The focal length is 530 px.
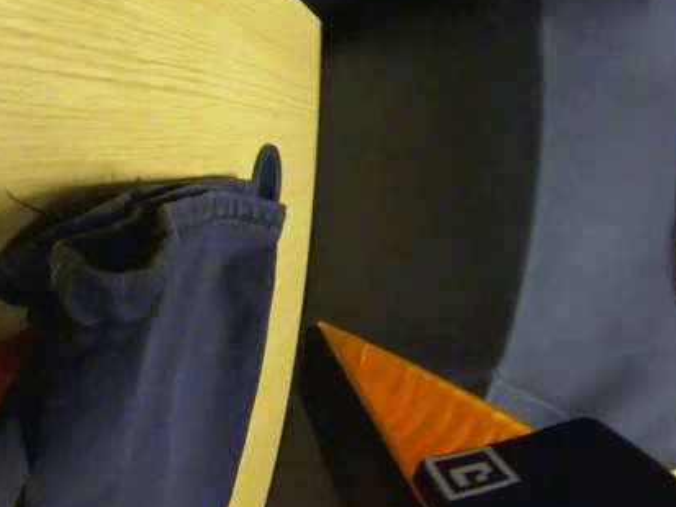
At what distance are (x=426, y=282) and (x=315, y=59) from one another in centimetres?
22.8

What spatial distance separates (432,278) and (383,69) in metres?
0.195

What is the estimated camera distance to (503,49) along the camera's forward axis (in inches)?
14.02

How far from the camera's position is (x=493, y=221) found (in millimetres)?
390

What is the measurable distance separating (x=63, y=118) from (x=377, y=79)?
1.022ft

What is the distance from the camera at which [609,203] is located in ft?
1.208

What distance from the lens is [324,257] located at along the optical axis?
46.0 cm

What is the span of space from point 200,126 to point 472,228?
0.793ft

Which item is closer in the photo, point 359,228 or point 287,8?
point 287,8

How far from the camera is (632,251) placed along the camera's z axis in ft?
1.231

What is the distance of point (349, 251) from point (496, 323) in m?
0.143

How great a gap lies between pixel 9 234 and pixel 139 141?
0.076 meters

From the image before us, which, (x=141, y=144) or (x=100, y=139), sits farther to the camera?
(x=141, y=144)

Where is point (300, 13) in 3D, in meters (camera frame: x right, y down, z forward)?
(-0.022, -0.206, 0.360)

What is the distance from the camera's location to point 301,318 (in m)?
0.483

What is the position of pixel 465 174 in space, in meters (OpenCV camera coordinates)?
(0.099, -0.064, 0.391)

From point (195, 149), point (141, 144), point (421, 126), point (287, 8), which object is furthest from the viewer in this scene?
point (421, 126)

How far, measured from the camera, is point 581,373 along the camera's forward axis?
0.408 meters

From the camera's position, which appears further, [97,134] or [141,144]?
[141,144]

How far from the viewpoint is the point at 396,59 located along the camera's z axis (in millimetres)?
393

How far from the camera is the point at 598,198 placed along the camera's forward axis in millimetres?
368

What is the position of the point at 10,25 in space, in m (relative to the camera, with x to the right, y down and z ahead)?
(-0.089, -0.069, 0.110)

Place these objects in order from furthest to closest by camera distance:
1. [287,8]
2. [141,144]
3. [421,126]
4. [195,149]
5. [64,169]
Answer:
[421,126], [287,8], [195,149], [141,144], [64,169]
